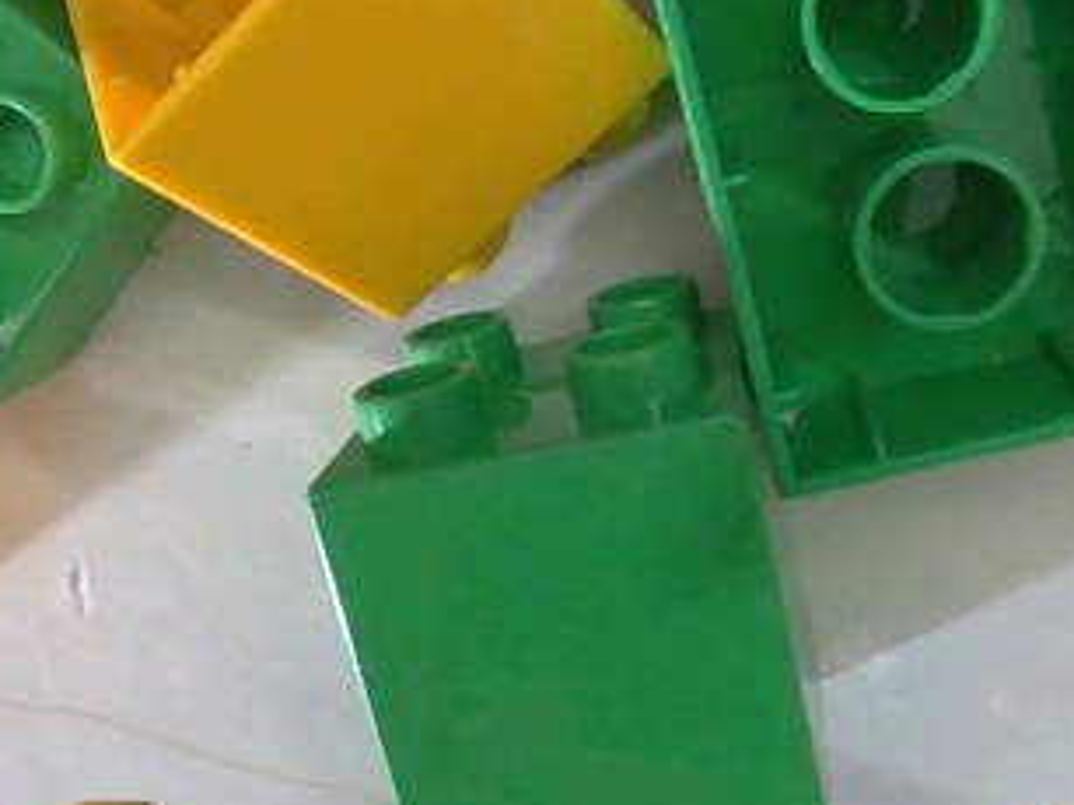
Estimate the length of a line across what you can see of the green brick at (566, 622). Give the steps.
Physical span ~ 3.2 cm
Endpoints: (358, 674), (779, 570)
Apparent span = sqrt((779 - 358)**2 + (674 - 570)**2) = 434 px
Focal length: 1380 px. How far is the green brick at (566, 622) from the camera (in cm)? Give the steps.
Distance from the camera = focal length * physical span / apparent span = 1380 * 3.2 / 434 = 10.2 cm
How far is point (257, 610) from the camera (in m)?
0.14
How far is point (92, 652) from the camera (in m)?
0.14
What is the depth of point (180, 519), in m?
0.13
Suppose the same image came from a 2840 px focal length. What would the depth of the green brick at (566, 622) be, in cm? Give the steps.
Distance from the camera = focal length * physical span / apparent span = 2840 * 3.2 / 434 = 20.9 cm
